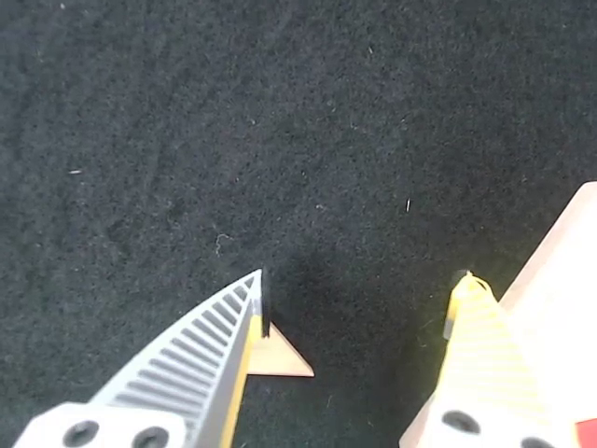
What is the direct line distance between point (184, 211) and point (340, 79)? [mm] Return JSON. -> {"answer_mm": 70}
Point to a small tan triangle, then give the depth in mm. Return JSON. -> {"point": [279, 359], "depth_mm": 145}
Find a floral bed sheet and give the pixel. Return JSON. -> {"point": null}
depth from camera for point (252, 421)
[mm] Return JSON. -> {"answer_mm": 148}
